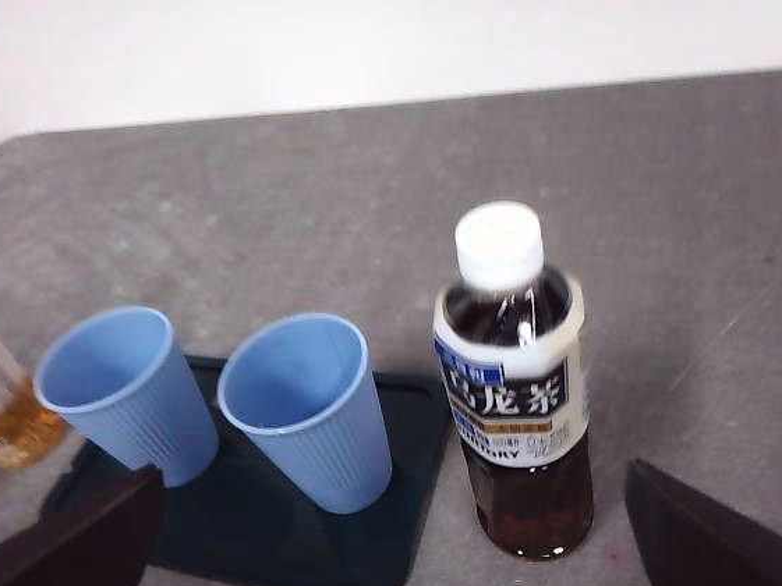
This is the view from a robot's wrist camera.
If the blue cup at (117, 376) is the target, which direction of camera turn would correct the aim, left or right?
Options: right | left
left
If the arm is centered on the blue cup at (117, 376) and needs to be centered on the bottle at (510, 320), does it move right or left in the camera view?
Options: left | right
right
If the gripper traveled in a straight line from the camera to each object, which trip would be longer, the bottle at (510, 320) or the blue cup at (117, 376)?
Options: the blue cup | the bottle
the blue cup
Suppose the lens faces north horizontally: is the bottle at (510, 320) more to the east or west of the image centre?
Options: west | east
east
